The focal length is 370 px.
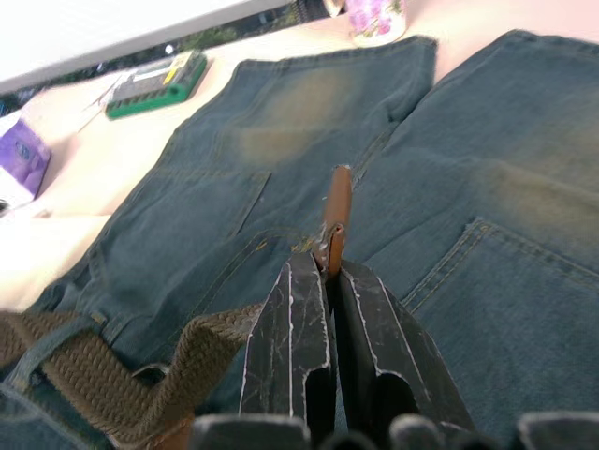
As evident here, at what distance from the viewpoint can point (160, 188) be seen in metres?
0.373

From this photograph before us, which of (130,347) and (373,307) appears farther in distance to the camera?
(130,347)

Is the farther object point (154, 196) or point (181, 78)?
point (181, 78)

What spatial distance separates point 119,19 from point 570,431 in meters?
0.895

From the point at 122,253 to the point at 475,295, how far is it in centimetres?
28.7

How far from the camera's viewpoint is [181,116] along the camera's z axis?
1.574ft

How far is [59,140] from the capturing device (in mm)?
559

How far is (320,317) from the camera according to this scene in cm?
6.8

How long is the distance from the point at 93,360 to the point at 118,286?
10.0 cm

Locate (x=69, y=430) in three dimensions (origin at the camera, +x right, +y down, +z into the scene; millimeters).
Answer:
(-135, 118, 212)

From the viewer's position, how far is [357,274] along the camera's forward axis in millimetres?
83

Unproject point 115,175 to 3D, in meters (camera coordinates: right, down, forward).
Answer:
(-0.222, -0.060, 0.436)

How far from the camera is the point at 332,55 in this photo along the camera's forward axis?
1.409 feet

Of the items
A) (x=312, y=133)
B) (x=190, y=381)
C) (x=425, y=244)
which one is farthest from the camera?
(x=312, y=133)

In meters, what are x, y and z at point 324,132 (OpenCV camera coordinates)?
(0.021, -0.085, 0.338)

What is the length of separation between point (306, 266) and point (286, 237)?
0.621 ft

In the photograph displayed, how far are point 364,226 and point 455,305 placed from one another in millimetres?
79

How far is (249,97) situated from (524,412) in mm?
399

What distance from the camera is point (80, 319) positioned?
0.237 metres

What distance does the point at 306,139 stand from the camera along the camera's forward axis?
343 millimetres

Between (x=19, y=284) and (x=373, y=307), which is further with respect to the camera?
(x=19, y=284)

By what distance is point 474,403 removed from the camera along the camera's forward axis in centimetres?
17.6

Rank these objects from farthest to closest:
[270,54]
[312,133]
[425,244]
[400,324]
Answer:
[270,54] → [312,133] → [425,244] → [400,324]
